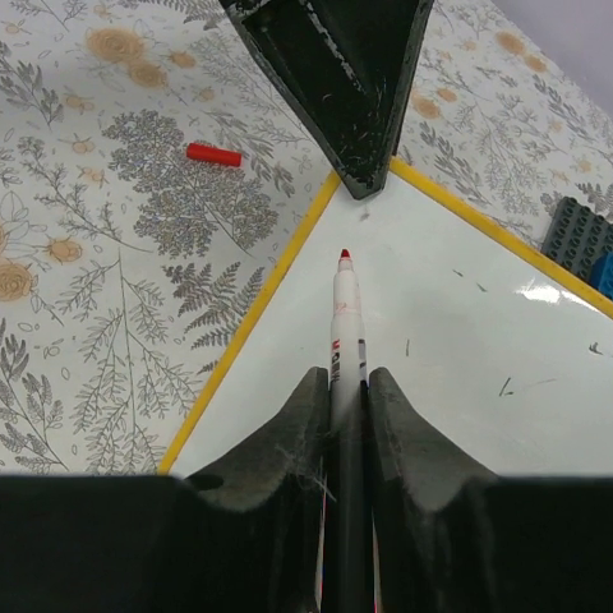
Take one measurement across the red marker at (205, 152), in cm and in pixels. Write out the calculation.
True size ≈ 4.2 cm
Endpoints: (186, 149), (240, 159)
Size in the image = √((240 − 186)² + (159 − 149)²) = 55 px
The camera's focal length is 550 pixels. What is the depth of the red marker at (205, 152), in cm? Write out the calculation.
Distance = focal length × true size / size in the image = 550 × 4.2 / 55 = 42.0 cm
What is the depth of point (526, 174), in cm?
55.3
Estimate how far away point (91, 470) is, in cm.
30.9
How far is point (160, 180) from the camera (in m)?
0.417
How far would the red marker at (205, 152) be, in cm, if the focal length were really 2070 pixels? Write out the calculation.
Distance = focal length × true size / size in the image = 2070 × 4.2 / 55 = 158.1 cm
